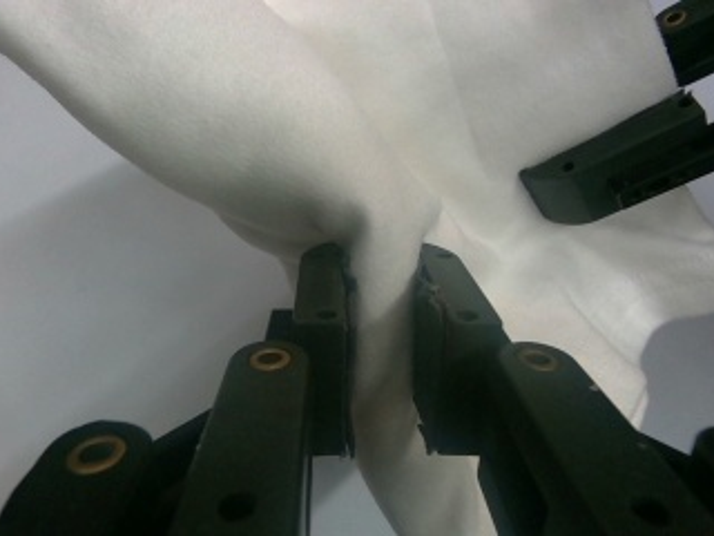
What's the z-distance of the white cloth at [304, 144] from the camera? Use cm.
8.5 cm

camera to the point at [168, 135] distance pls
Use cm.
8.2 cm

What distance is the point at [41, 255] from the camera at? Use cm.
22.7 cm

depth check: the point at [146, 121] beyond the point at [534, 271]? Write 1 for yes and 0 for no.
0

